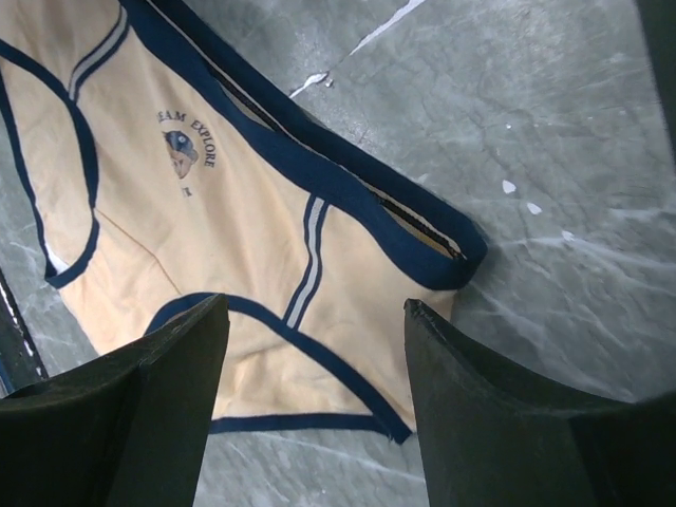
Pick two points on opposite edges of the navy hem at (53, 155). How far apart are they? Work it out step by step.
Real size ≈ 12.6 cm
Edge pixels: (23, 54), (86, 265)
Apparent size = √((86 - 23)² + (265 - 54)²) = 220 px
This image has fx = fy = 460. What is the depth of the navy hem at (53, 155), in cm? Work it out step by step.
Distance from the camera = focal length × real size / apparent size = 460 × 12.6 / 220 = 26.3 cm
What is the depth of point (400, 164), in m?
0.169
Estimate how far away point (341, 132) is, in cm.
17.9
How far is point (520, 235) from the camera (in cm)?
15.4
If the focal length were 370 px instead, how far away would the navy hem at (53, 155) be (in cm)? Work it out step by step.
Distance from the camera = focal length × real size / apparent size = 370 × 12.6 / 220 = 21.2 cm
